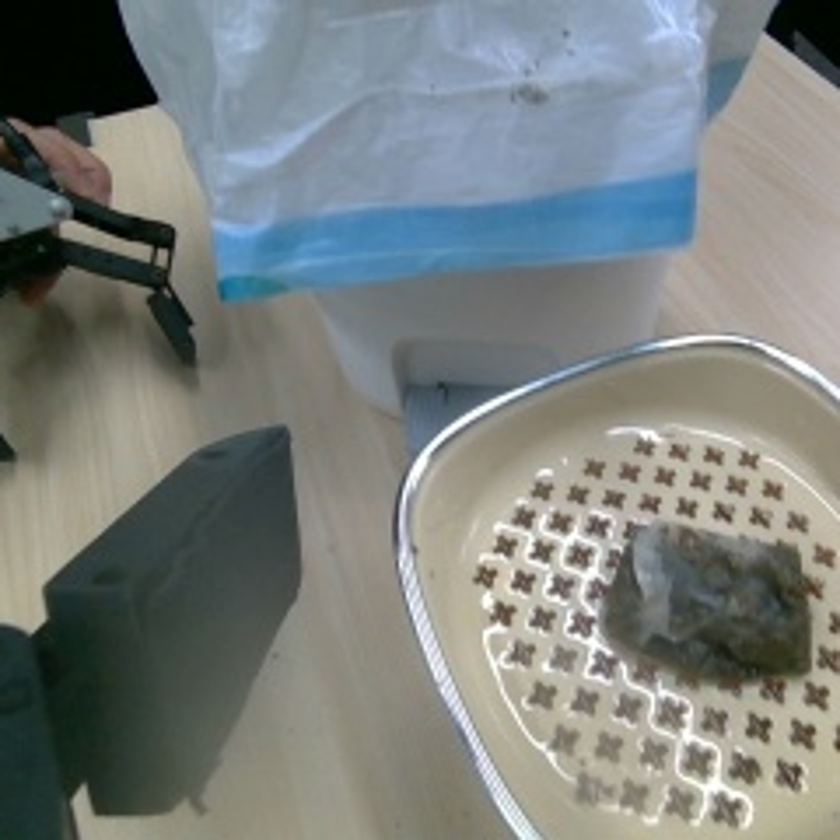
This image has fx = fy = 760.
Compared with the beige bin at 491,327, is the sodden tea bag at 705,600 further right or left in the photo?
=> right
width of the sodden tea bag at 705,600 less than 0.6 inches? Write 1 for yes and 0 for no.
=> 0
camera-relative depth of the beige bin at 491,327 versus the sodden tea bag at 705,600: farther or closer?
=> farther
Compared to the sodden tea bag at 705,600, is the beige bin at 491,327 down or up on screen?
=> up
